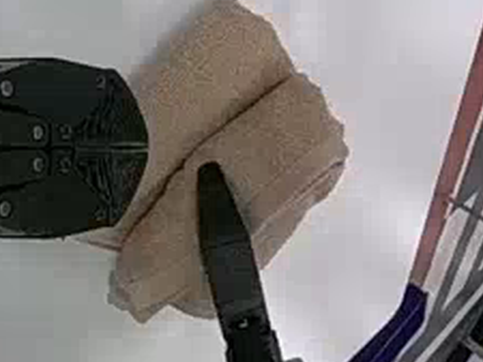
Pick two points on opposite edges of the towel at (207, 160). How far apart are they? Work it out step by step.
True span: about 16.6 cm
Edges: (116, 259), (293, 67)
Span in pixels = sqrt((293 - 116)^2 + (259 - 67)^2) = 261 px
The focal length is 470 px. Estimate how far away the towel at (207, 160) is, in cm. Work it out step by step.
Distance from the camera = focal length * true span / span in pixels = 470 * 16.6 / 261 = 29.9 cm
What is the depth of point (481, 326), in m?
7.860
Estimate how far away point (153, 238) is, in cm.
28.0
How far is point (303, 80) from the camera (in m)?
0.298
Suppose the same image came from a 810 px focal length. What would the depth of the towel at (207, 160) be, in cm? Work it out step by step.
Distance from the camera = focal length * true span / span in pixels = 810 * 16.6 / 261 = 51.5 cm
